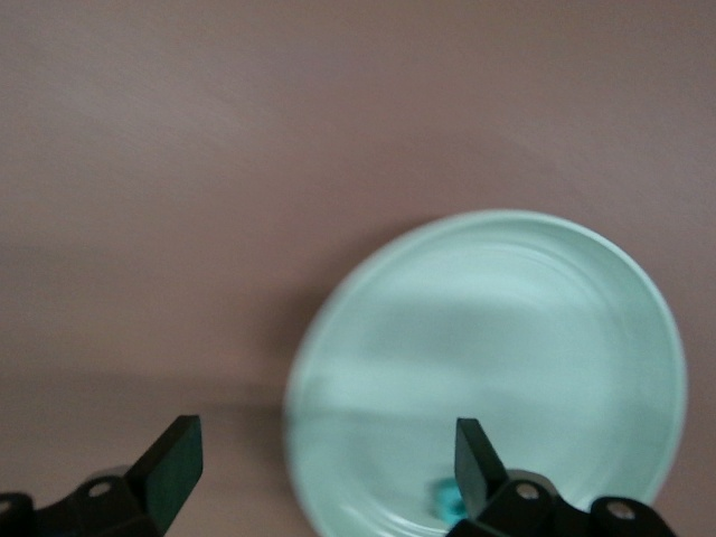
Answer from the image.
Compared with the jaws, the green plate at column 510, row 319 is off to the right.
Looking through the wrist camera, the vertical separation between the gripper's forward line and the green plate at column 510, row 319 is 2.7 cm up.
